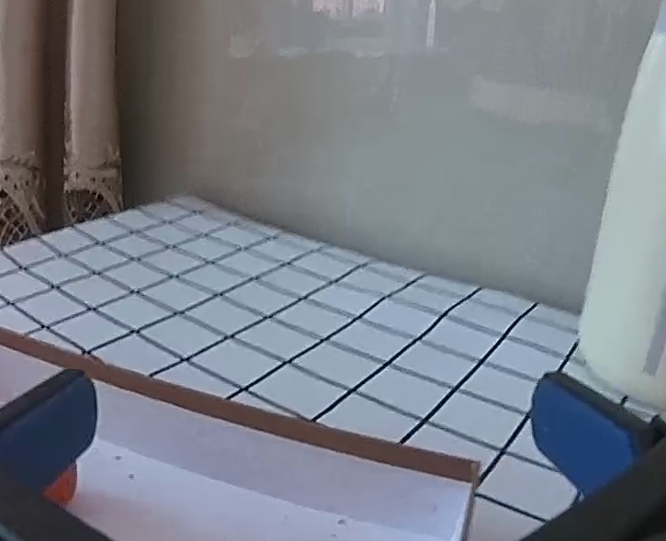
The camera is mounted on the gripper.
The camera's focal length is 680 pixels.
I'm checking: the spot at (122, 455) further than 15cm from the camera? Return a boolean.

true

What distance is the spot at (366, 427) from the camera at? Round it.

about 36cm

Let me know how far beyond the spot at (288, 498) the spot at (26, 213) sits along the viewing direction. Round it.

about 39cm

